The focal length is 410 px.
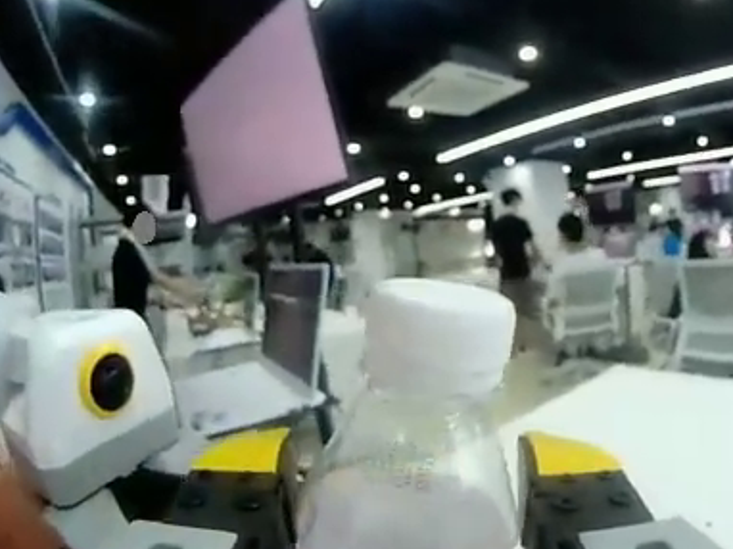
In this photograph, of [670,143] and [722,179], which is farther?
[670,143]

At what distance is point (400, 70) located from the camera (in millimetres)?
3174

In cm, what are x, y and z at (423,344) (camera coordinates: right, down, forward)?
(1.1, 1.4, 8.3)

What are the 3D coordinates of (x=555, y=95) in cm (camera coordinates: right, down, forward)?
(202.0, -195.0, 377.6)

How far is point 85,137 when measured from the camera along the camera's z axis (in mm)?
3616

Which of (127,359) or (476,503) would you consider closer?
(476,503)

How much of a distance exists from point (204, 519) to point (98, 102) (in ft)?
13.745

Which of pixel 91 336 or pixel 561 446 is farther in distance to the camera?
pixel 91 336

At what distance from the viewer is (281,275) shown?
3.045 ft

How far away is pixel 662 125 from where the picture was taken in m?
4.205

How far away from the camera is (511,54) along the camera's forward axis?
9.622 ft

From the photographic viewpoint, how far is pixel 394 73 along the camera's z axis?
3.238 meters

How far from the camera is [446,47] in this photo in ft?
8.831

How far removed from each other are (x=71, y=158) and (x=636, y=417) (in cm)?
513.1

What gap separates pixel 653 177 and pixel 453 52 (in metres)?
3.937

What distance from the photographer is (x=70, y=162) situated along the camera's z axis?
3.537 meters

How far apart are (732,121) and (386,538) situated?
645.6 centimetres

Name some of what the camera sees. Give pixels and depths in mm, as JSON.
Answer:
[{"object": "white cap", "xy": [440, 329], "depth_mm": 82}]
